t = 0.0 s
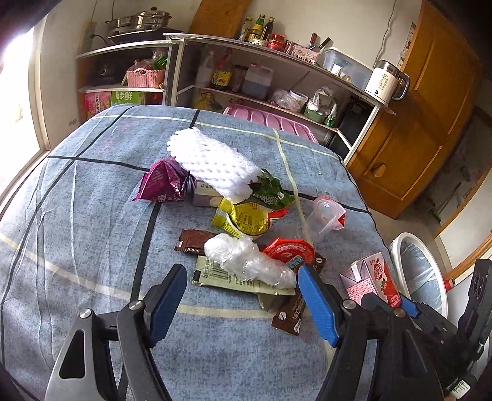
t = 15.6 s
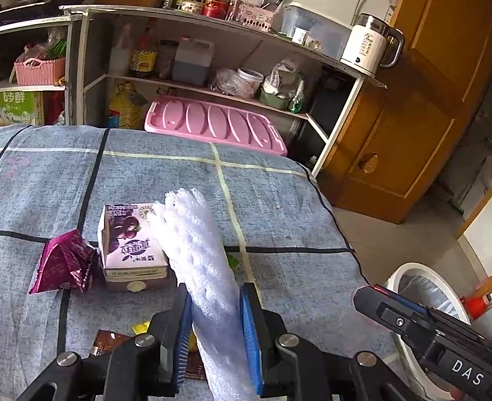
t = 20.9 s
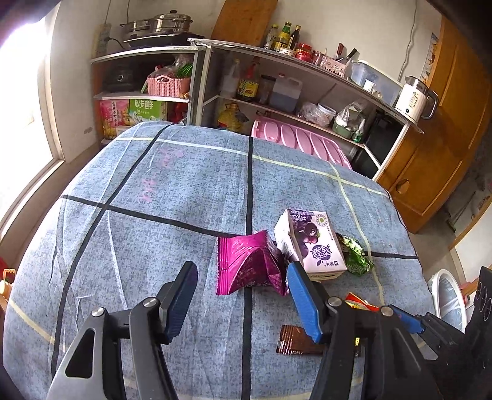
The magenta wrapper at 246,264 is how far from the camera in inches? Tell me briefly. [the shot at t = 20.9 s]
Roughly 5.4 inches.

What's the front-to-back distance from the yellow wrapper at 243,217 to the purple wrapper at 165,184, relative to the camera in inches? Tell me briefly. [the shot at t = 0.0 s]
0.9 inches.

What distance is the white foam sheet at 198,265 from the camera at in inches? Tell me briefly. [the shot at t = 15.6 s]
4.7 inches or so.

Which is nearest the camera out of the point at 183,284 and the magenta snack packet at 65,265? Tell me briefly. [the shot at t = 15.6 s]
The point at 183,284, I think.

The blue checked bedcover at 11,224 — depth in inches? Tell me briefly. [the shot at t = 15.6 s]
The blue checked bedcover at 11,224 sits about 7.1 inches away.

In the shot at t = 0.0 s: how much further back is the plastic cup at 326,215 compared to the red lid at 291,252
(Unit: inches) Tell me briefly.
About 2.0 inches further away.

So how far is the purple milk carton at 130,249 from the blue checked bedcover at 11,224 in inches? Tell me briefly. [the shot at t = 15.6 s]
Around 5.8 inches.

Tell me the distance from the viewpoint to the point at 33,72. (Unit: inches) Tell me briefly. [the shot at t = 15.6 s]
Its depth is about 23.9 inches.

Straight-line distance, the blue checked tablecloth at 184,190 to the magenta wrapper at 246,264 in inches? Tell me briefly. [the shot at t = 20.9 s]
roughly 4.9 inches

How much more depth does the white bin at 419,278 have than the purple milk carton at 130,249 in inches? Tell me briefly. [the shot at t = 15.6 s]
Roughly 7.4 inches farther from the camera.

